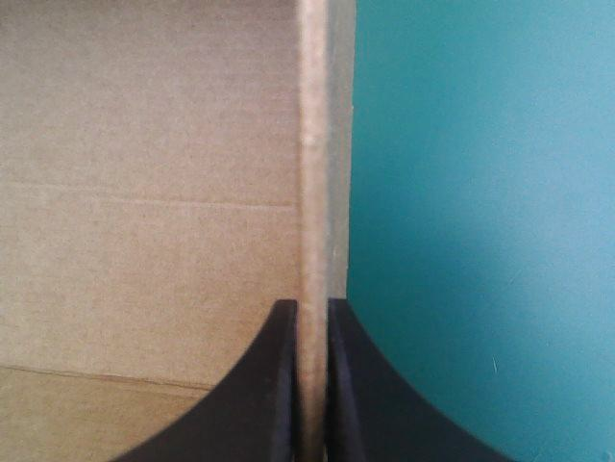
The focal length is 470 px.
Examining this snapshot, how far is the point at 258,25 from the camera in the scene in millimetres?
167

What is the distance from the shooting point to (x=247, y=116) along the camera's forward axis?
0.569 feet

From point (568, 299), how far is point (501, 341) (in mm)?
51

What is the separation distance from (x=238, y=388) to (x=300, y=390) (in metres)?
0.021

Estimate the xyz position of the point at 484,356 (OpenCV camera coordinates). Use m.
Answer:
(0.122, 0.101, 0.327)

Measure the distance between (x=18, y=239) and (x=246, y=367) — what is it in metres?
0.147

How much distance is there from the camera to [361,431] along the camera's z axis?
66mm

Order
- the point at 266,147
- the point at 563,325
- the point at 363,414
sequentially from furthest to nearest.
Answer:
the point at 563,325 → the point at 266,147 → the point at 363,414

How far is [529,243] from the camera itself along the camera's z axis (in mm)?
332

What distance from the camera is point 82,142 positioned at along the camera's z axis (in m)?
0.178

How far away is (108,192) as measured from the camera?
0.181m

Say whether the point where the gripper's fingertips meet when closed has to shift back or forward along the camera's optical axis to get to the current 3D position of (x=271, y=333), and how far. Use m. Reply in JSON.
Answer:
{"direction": "back", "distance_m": 0.024}

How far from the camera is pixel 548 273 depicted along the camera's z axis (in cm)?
32.2

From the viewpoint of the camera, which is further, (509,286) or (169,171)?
(509,286)

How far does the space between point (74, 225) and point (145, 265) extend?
31 millimetres

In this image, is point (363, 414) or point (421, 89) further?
point (421, 89)

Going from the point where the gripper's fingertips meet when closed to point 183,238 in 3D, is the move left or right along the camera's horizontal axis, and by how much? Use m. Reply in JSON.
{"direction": "left", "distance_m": 0.049}

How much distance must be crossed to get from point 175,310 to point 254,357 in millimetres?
107

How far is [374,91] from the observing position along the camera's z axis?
16.38 inches

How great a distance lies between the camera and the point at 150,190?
0.590 ft

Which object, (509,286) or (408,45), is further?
(408,45)

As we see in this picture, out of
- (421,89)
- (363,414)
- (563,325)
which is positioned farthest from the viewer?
(421,89)

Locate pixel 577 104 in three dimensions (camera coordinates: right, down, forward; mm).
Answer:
(193, -74, 341)

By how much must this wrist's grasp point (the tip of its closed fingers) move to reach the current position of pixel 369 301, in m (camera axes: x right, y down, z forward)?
(0.048, 0.041, 0.249)

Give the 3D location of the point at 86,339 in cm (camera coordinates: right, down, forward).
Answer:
(-8.8, 5.2, 19.1)

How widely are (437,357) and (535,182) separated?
14.3cm

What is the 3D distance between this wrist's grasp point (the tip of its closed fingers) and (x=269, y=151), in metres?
0.076
